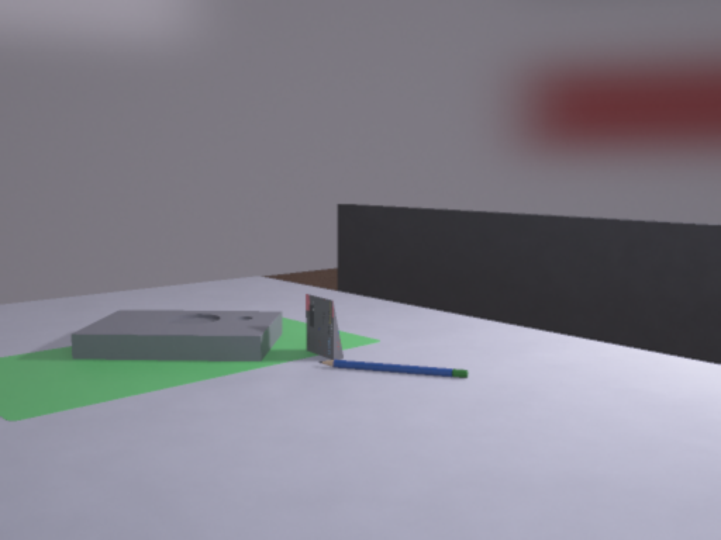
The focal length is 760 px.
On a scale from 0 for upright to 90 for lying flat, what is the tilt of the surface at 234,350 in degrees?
0
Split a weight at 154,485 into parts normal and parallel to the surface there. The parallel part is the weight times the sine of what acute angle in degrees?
0
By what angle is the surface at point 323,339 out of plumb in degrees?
0
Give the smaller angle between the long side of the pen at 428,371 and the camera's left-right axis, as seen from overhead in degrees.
18
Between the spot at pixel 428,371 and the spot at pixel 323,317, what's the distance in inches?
4.8
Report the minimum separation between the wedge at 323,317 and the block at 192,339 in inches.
1.4
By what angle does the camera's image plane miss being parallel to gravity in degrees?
8
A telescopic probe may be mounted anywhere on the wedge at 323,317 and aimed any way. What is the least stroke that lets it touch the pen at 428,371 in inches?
0.8
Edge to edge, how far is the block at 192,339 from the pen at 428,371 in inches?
2.2
